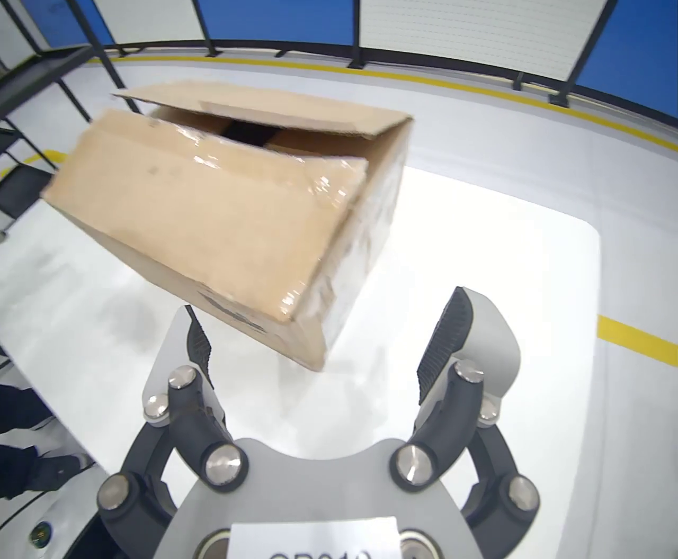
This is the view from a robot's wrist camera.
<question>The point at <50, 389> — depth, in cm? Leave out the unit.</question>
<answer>30.2</answer>
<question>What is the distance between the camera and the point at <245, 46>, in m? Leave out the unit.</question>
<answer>2.232</answer>
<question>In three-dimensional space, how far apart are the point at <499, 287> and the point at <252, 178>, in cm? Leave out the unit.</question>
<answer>31.3</answer>
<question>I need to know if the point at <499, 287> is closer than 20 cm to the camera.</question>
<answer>no</answer>
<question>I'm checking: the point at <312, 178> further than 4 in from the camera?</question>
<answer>yes</answer>
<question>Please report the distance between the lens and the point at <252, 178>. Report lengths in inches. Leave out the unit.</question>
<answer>7.4</answer>
